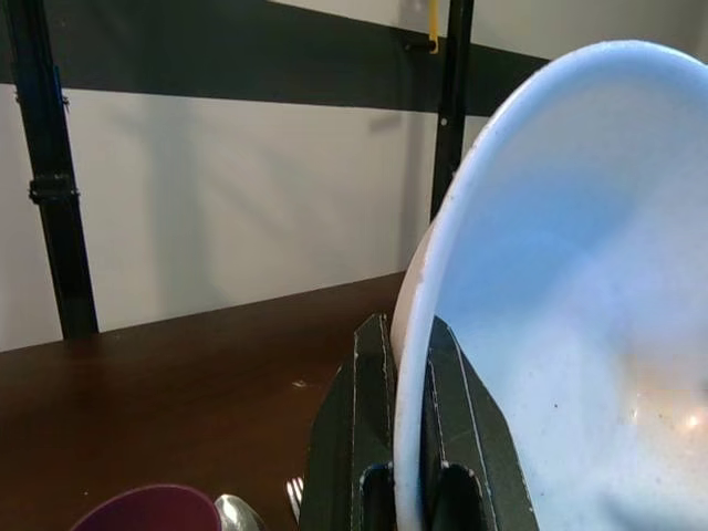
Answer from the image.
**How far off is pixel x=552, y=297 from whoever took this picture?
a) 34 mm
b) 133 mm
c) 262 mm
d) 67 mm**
b)

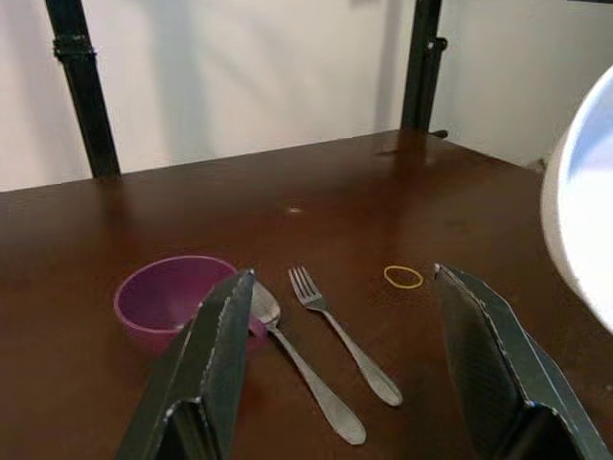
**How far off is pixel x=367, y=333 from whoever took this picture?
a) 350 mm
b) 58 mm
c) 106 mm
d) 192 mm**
a)

